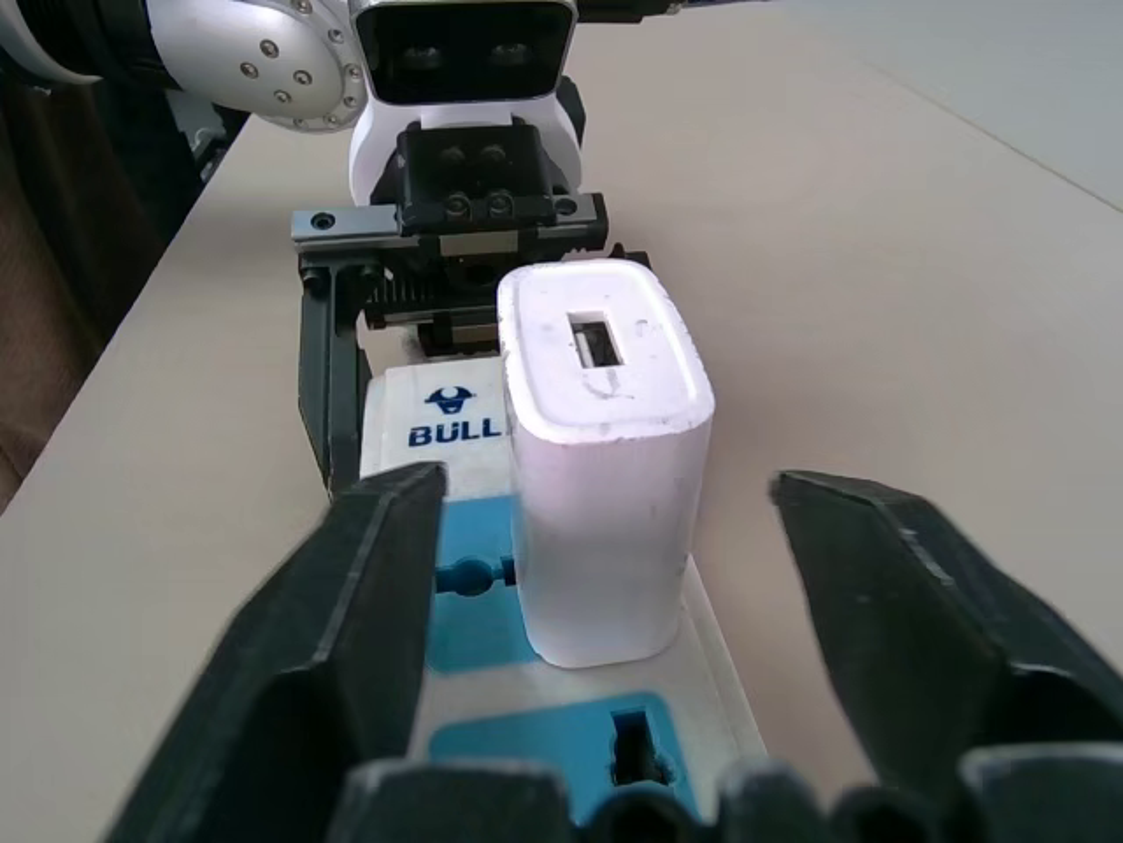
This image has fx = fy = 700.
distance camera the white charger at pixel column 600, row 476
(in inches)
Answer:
3.7 in.
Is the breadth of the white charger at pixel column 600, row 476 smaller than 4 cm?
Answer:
Yep.
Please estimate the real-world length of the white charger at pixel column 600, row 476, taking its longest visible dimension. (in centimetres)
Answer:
6.8 cm.
